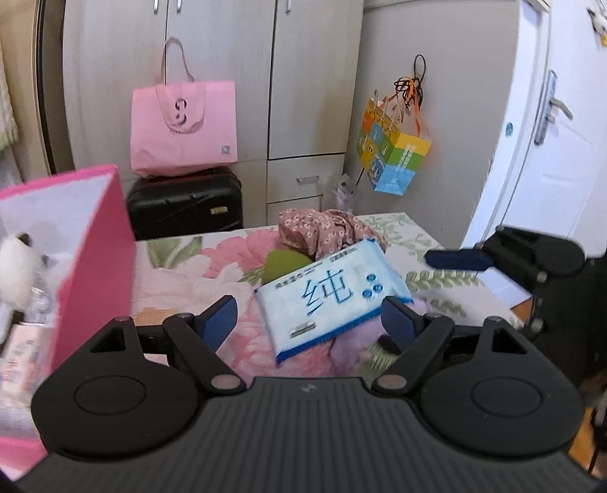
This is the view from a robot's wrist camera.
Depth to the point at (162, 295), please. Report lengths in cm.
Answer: 25.3 centimeters.
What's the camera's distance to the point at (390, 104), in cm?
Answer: 73.7 centimeters.
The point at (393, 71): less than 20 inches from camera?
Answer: No.
